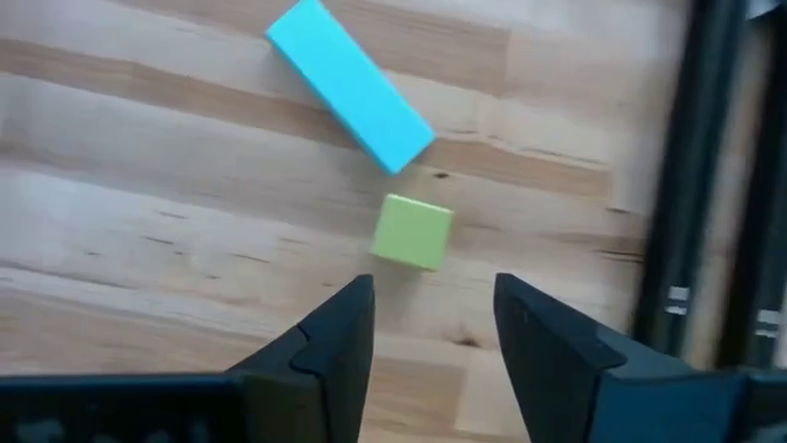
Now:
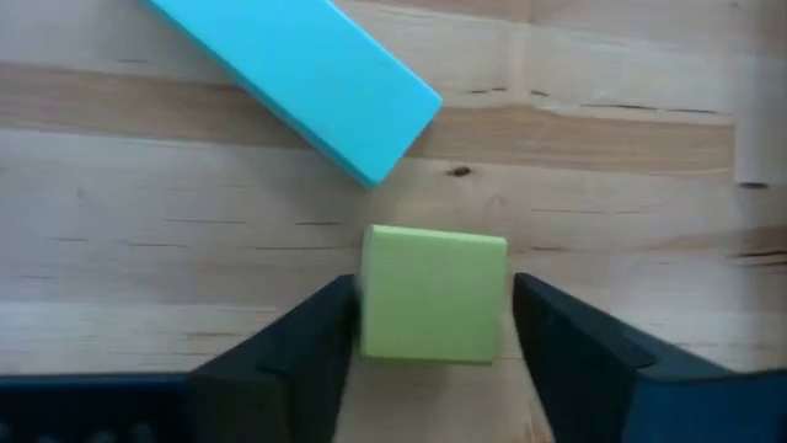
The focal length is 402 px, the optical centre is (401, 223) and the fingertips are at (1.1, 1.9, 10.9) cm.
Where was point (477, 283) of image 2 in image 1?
[434, 230]
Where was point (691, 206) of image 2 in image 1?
[576, 216]
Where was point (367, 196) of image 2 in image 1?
[388, 180]
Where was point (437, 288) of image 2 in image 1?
[414, 228]
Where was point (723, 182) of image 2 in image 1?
[598, 206]
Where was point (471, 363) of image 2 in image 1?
[426, 268]
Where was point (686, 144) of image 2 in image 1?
[579, 179]
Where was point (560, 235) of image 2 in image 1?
[495, 220]
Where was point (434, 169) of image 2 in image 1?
[427, 172]
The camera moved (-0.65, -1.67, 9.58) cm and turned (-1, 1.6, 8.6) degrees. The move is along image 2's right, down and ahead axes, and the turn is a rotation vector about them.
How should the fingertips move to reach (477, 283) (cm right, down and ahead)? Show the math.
In image 1: (434, 230)
Lens distortion: small
Without the rotation = (434, 230) rotated by (1, -1.6, -8.6) degrees = (423, 219)
Shift in y = 219 - 283 = -64 px
Pixels from centre = 219 - 223 = -4 px
Depth = (focal length * move down - pixels from centre * move ahead) / shift = (402 * (-1.67) - (-4) * 9.58) / (-64) = (-671.34 - (-38.32)) / (-64) = -633.02 / (-64) = 9.9 cm
Right of the camera = (x - centre x) * depth / focal length = (477 - 401) * 9.9 / 402 = 1.9 cm
Down from the camera = (y - centre y) * depth / focal length = (283 - 223) * 9.9 / 402 = 1.5 cm
Offset = (right, down, depth) - fingertips = (1.9, 1.5, 9.9) - (1.1, 1.9, 10.9) = (0.8, -0.4, -1.0) cm
Would closing now pinch that exact spot? yes
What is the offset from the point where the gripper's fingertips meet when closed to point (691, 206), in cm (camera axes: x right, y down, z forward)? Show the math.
In image 1: (576, 216)
Lens distortion: small
Without the rotation = (576, 216) rotated by (1, -1.6, -8.6) degrees = (560, 184)
Shift in x = 560 - 691 = -131 px
Pixels from centre = 560 - 401 = 159 px
Depth = (focal length * move right - pixels from centre * move ahead) / shift = (402 * (-0.65) - 159 * 9.58) / (-131) = (-261.3 - 1523.22) / (-131) = -1784.52 / (-131) = 13.6 cm
Right of the camera: about 10.0 cm
Down from the camera: about -0.6 cm
Offset = (right, down, depth) - fingertips = (10.0, -0.6, 13.6) - (1.1, 1.9, 10.9) = (8.9, -2.5, 2.7) cm
Would closing now pinch that exact spot? no
